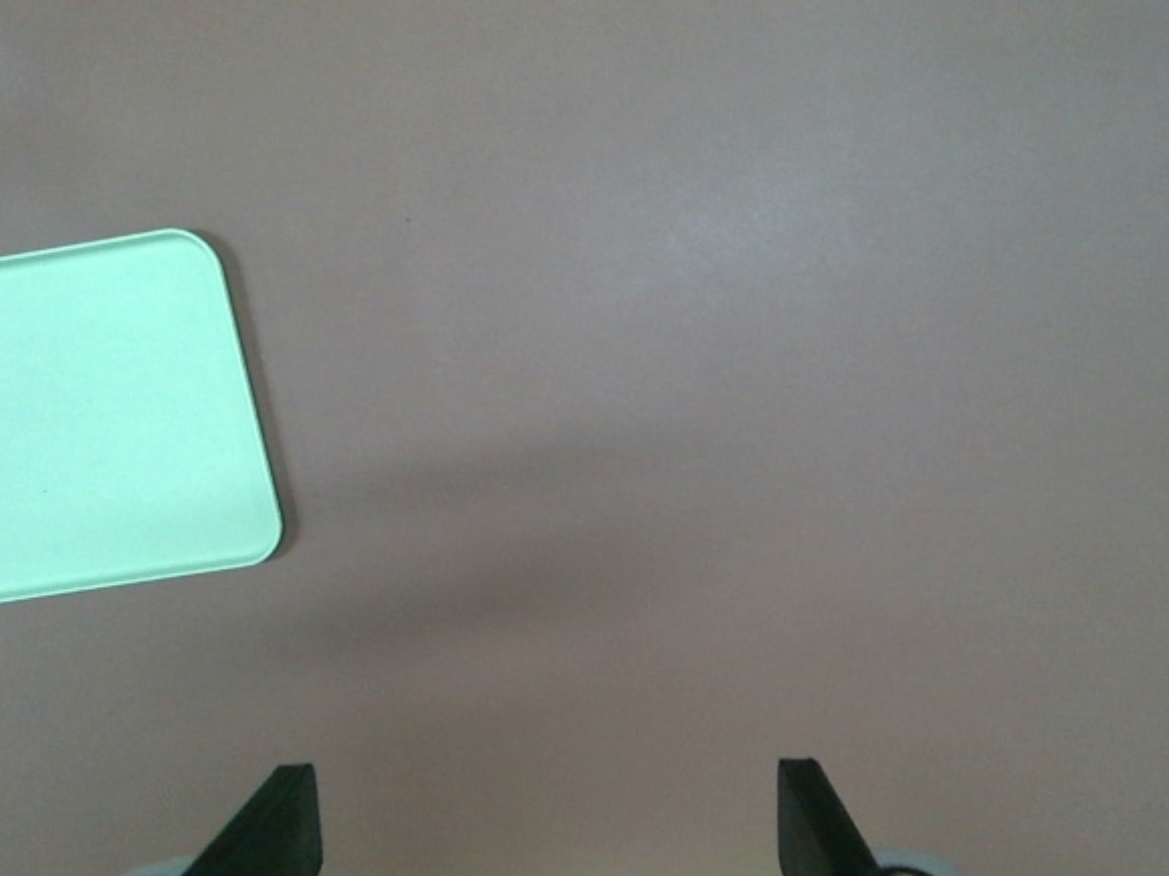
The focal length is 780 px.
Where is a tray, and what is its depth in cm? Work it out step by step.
Location: (108, 463)
Edge pixels: (69, 247), (118, 583)
Size in the image = √((118 − 69)² + (583 − 247)²) = 340 px
Actual size ≈ 26.7 cm
Distance from the camera = focal length × actual size ÷ size in the image = 780 × 26.7 ÷ 340 = 61.3 cm
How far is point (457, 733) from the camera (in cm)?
66.5
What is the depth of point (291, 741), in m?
0.670
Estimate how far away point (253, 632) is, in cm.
65.2
